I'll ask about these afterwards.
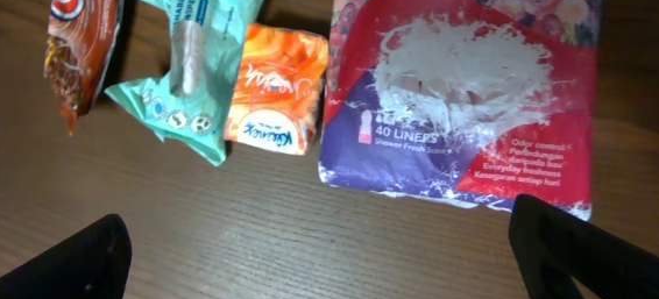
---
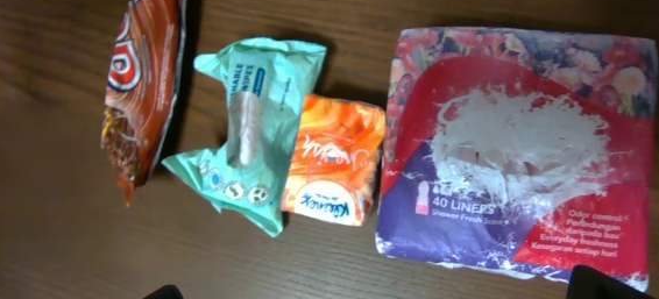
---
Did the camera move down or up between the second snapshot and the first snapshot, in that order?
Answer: down
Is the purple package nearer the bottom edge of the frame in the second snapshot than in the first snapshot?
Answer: yes
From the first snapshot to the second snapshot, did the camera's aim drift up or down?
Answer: up
